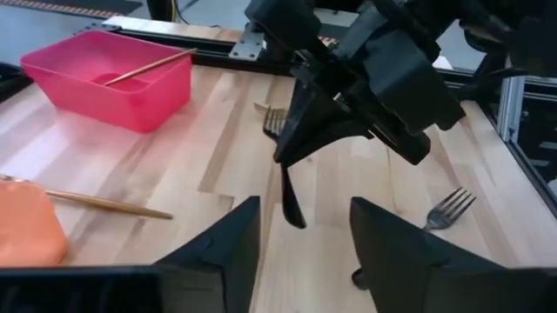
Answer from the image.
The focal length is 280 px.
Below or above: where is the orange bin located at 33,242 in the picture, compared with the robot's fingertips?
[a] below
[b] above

[a]

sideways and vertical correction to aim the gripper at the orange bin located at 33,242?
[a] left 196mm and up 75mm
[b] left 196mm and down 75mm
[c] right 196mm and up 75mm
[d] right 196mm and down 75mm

[b]

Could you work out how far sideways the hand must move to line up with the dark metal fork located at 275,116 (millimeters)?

Left 20mm.

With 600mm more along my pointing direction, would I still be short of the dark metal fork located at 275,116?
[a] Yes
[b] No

[b]

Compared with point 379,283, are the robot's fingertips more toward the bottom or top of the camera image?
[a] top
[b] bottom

[a]

